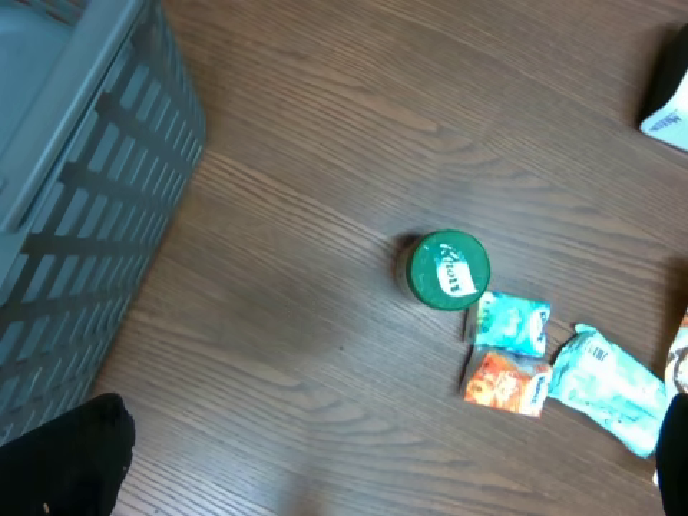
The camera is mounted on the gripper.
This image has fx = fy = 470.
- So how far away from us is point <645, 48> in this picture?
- About 468 mm from the camera.
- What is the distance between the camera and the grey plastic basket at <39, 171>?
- Roughly 170 mm from the viewpoint.
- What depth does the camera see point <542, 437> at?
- 450 mm from the camera.
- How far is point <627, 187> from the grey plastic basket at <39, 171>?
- Just about 496 mm.
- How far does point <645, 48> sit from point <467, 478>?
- Somewhere around 478 mm.
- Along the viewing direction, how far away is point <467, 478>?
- 447 mm, roughly.
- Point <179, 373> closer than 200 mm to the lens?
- No.
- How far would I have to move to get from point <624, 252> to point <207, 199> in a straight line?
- About 419 mm, straight-line.
